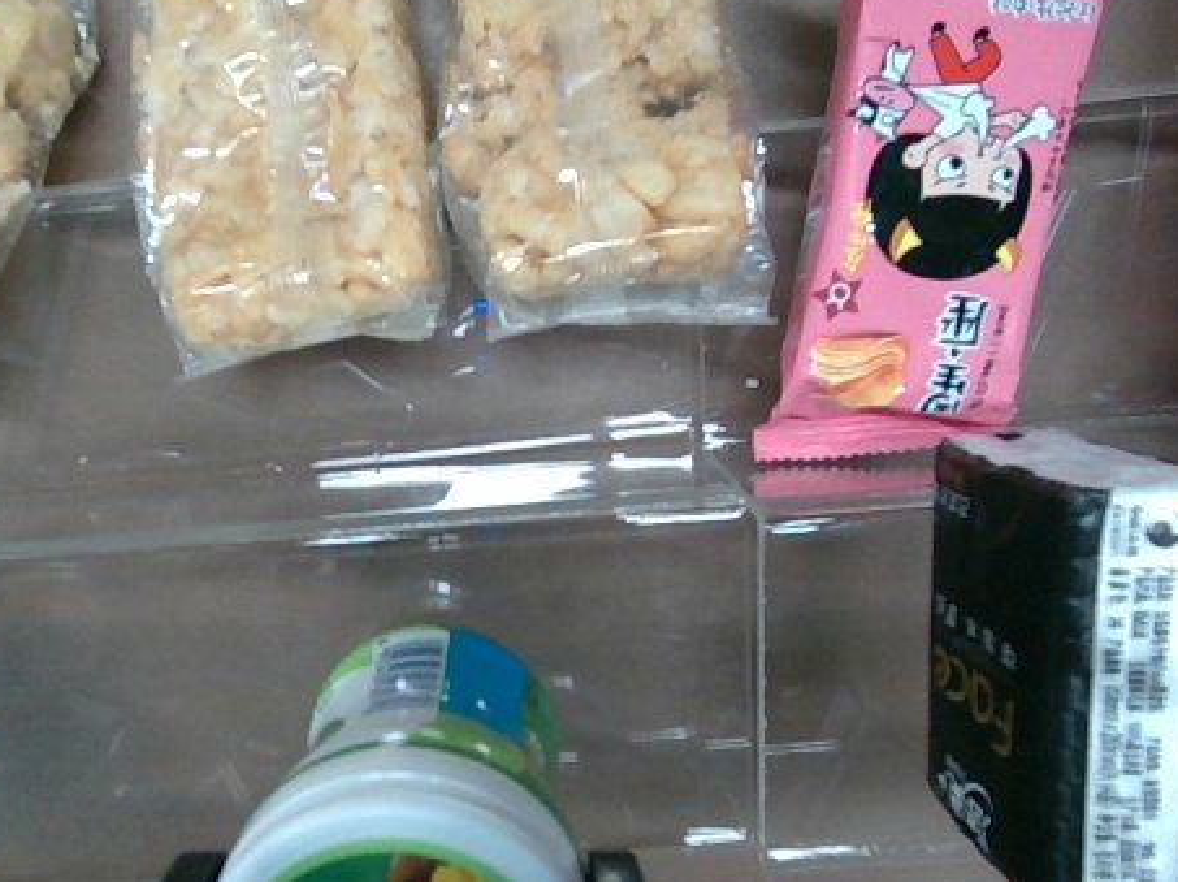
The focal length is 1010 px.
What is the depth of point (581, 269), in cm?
22.1
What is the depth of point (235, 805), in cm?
29.9
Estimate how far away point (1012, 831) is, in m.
0.168
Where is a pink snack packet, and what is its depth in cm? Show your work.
Location: (971, 16)
Edge pixels: (818, 171), (1052, 207)
Apparent span = sqrt((1052 - 818)**2 + (207 - 171)**2) = 237 px
Physical span ~ 4.8 cm
Depth = focal length * physical span / apparent span = 1010 * 4.8 / 237 = 20.5 cm
